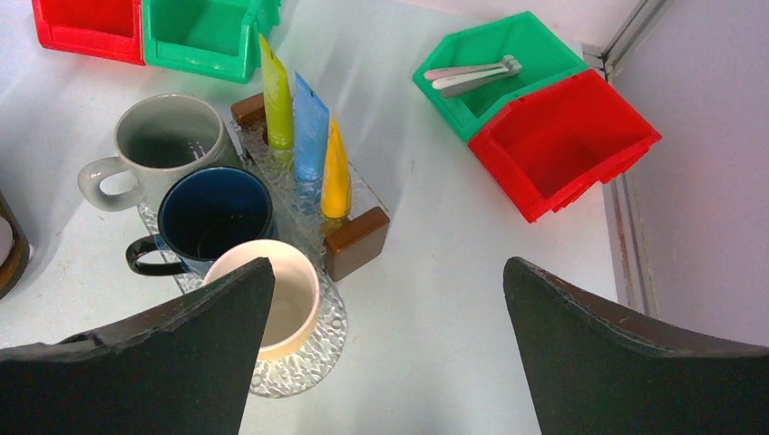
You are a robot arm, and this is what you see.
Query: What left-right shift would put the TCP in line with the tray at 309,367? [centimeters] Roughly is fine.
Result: left by 7
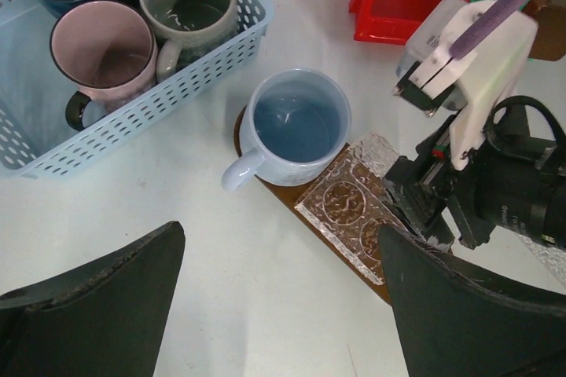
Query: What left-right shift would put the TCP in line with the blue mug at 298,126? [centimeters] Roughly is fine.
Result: right by 2
